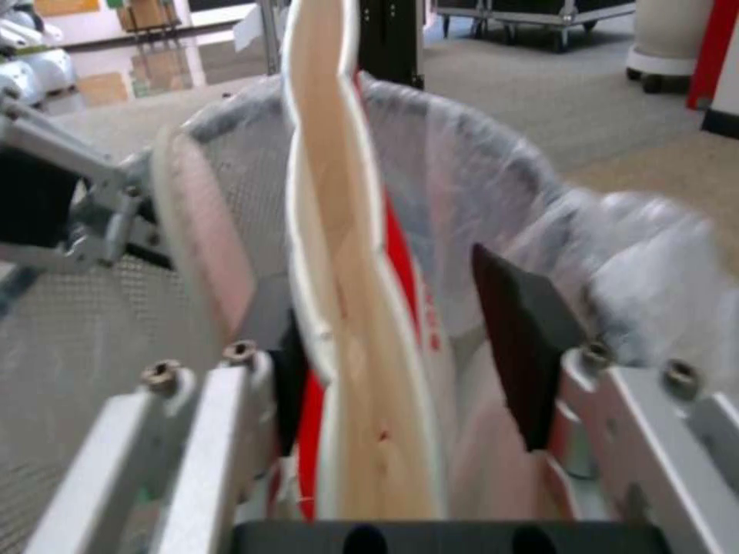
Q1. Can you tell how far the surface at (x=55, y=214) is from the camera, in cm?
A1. I'd say 14.6 cm.

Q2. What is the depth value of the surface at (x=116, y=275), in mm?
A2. Somewhere near 181 mm.

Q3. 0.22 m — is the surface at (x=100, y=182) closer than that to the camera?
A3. Yes

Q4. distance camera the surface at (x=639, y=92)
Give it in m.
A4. Estimated at 1.532 m.

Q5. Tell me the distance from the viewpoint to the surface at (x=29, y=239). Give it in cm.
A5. Its depth is about 14.0 cm.

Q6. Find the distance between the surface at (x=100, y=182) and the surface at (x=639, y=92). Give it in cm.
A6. Just about 192.1 cm.

